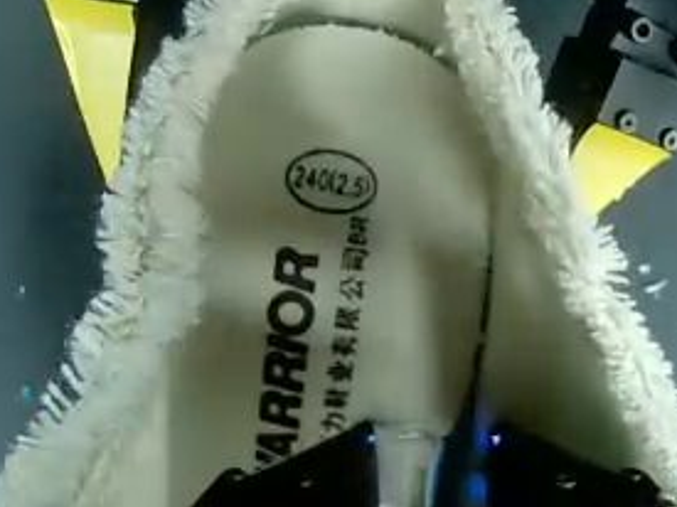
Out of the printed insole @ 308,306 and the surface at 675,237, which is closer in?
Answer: the printed insole @ 308,306
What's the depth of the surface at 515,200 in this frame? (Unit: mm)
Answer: It's roughly 91mm from the lens.
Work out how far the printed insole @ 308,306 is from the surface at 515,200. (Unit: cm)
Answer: They're about 4.6cm apart.
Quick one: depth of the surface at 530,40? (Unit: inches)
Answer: Close to 4.9in.
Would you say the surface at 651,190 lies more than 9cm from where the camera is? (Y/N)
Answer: Y
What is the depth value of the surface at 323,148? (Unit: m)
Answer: Looks like 0.104m.
